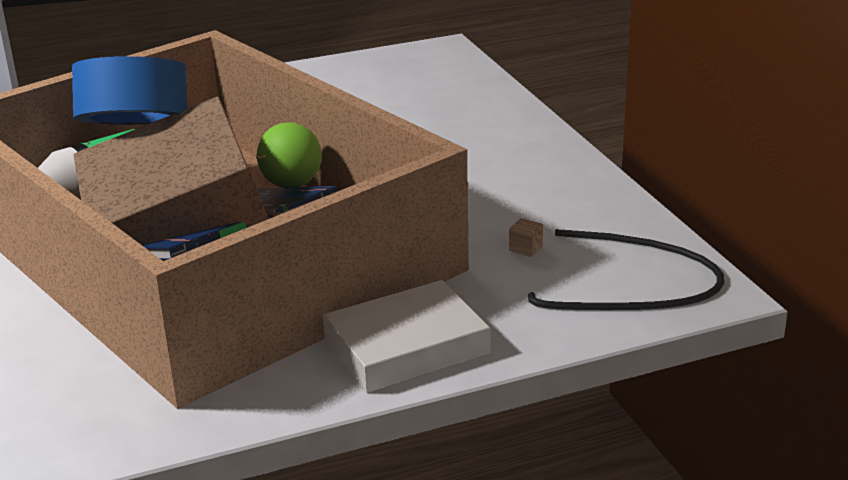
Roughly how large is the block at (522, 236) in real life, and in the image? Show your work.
Physical size ≈ 3.1 cm
Edge pixels: (509, 233), (542, 241)
Size in the image = √((542 - 509)² + (241 - 233)²) = 34 px
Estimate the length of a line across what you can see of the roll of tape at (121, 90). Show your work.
Physical size ≈ 10.1 cm
Edge pixels: (73, 90), (186, 90)
Size in the image = 186 - 73 = 113 px
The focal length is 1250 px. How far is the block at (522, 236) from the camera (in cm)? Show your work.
Distance from the camera = focal length × physical size / size in the image = 1250 × 3.1 / 34 = 114.0 cm
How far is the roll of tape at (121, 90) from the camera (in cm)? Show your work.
Distance from the camera = focal length × physical size / size in the image = 1250 × 10.1 / 113 = 111.7 cm
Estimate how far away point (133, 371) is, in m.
1.00
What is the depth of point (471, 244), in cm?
116.2
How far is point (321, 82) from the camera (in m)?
1.20
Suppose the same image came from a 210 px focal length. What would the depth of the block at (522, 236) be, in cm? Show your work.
Distance from the camera = focal length × physical size / size in the image = 210 × 3.1 / 34 = 19.1 cm
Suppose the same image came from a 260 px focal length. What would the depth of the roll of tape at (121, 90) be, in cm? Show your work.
Distance from the camera = focal length × physical size / size in the image = 260 × 10.1 / 113 = 23.2 cm
